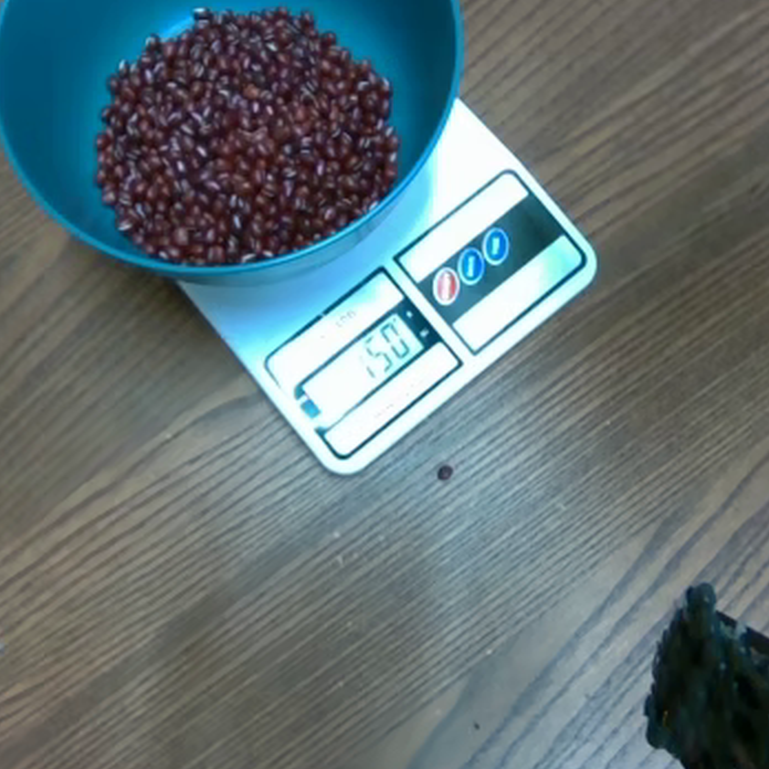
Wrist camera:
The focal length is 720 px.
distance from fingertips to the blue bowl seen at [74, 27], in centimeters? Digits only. 28.3
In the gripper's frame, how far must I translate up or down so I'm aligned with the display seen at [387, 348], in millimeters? down by 50
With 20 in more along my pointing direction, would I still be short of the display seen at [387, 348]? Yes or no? no
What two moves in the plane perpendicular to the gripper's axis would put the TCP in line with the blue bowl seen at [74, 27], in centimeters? left by 10.4 and up by 7.5
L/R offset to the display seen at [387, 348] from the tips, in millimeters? right by 25
